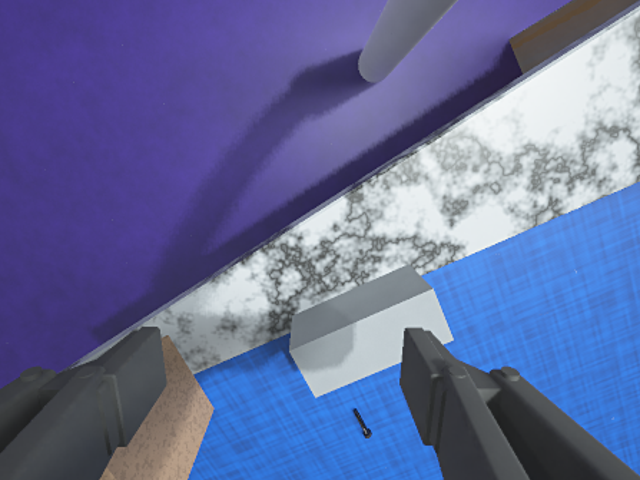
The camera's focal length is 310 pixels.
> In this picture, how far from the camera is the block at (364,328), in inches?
About 8 in from the camera.
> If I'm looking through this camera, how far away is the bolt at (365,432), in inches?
It's about 10 in away.
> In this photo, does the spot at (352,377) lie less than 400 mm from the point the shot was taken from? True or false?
true
